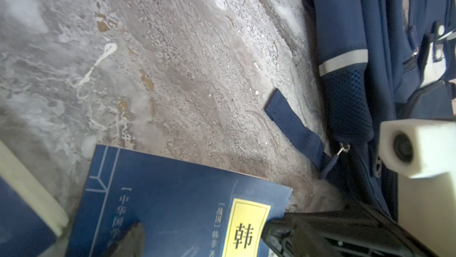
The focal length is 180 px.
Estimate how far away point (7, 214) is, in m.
0.069
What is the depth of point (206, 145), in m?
0.129
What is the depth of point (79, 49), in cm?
9.3
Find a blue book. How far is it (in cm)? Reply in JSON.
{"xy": [204, 210], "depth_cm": 11.5}
